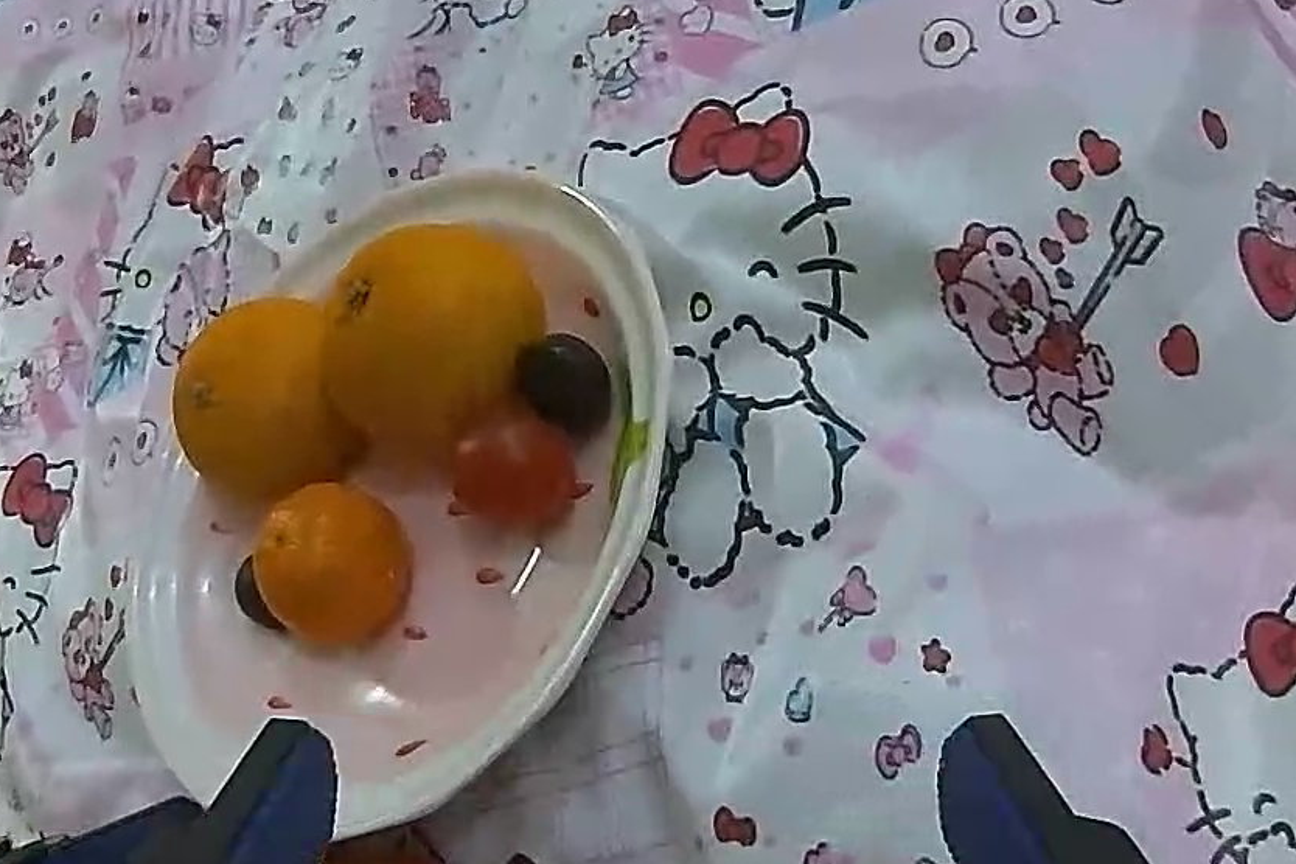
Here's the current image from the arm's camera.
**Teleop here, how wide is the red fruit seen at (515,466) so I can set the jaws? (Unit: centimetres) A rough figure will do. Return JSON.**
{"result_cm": 3}

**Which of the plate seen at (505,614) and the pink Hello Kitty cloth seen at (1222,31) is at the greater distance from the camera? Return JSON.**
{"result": "plate"}

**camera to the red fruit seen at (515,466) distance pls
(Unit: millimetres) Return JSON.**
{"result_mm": 231}

